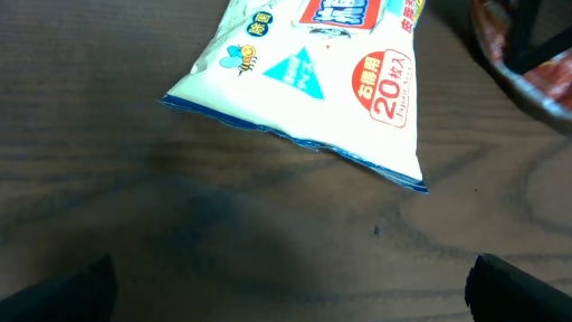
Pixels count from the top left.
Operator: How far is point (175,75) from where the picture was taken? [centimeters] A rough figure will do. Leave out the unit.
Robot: 19
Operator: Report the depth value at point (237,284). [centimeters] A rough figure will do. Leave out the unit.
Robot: 16
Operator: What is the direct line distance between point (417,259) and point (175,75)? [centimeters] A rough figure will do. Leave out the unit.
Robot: 16
